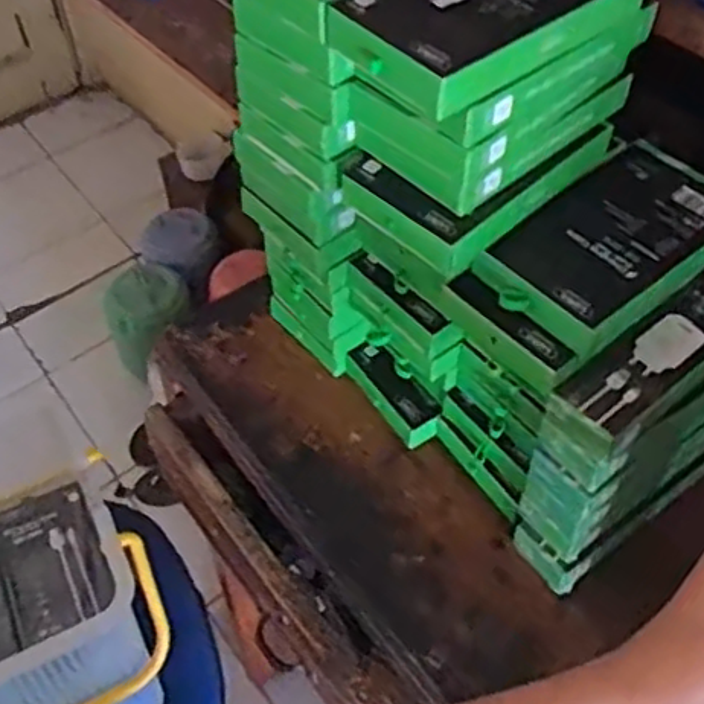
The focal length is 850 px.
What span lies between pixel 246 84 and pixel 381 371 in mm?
246

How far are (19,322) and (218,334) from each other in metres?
1.059

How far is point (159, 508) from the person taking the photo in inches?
57.40

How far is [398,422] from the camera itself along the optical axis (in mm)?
660

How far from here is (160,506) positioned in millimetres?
1477

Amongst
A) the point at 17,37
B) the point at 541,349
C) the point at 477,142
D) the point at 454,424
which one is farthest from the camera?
the point at 17,37

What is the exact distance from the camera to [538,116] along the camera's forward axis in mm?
473

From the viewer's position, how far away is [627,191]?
53.9 cm

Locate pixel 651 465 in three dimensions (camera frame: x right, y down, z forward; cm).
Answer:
(19.1, 7.2, 55.8)

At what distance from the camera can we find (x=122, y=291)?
1574 millimetres

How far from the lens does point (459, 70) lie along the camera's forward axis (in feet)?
1.319

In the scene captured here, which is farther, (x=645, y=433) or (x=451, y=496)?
(x=451, y=496)

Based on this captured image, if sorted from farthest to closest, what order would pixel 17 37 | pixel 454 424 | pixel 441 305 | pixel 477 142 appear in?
pixel 17 37, pixel 454 424, pixel 441 305, pixel 477 142

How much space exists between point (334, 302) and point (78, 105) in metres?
1.658

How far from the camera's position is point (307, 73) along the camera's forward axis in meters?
0.498

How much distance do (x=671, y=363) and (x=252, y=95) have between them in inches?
12.17

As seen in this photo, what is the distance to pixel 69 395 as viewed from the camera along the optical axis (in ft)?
5.265

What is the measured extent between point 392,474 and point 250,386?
0.136 metres

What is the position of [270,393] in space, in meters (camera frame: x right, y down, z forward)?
(-0.066, 0.033, 0.683)

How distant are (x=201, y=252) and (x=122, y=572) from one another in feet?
3.261

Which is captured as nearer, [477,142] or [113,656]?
[477,142]

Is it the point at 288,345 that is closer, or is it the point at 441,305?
the point at 441,305

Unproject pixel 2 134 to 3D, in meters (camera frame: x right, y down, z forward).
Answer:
(-0.793, -0.491, 1.865)
